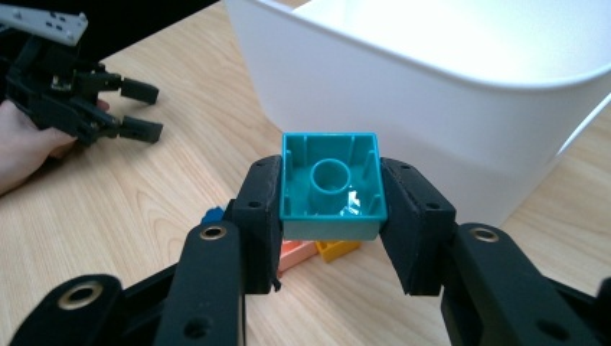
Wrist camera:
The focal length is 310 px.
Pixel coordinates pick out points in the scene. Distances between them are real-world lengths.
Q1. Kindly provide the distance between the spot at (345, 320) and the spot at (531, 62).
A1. 24.7 cm

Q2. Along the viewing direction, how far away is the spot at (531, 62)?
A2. 25.1 cm

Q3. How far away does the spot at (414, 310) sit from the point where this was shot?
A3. 20.0 cm

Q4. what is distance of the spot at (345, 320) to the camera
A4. 20.2 cm

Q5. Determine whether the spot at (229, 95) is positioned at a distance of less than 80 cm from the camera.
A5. yes

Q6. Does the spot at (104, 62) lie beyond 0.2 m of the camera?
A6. yes

